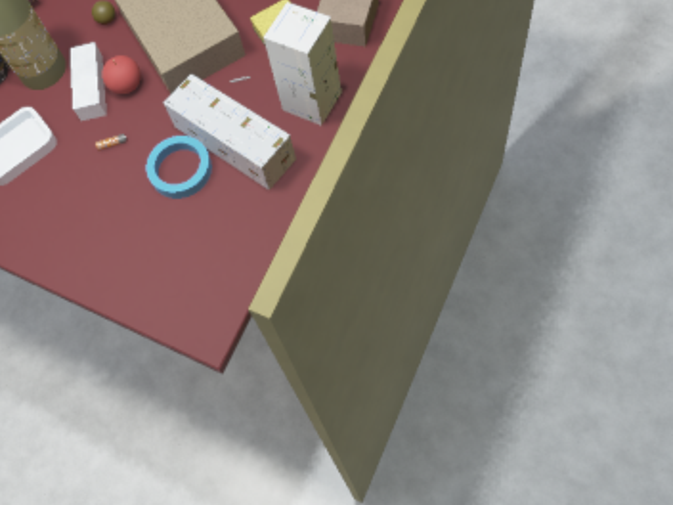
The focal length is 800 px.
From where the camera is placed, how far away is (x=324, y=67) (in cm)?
117.1

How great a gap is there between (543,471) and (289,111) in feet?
3.558

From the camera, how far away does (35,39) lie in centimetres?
124.9

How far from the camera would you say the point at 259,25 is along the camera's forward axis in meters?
1.316

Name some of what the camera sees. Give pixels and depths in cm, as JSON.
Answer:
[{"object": "block", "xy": [88, 81], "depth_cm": 129.6}]

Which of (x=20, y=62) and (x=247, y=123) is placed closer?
(x=247, y=123)

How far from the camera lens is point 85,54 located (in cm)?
132.0

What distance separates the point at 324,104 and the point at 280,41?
0.160 metres

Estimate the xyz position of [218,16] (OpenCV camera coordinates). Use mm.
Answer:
(-193, -391, 1288)

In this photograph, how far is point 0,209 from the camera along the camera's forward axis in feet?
4.127

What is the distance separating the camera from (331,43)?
115.7cm

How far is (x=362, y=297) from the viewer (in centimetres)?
100.9

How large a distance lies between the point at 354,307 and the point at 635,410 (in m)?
1.187

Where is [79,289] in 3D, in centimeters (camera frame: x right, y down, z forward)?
(-39.2, 5.9, 119.1)

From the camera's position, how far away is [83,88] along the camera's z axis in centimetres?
129.1

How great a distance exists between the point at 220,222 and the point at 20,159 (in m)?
0.365
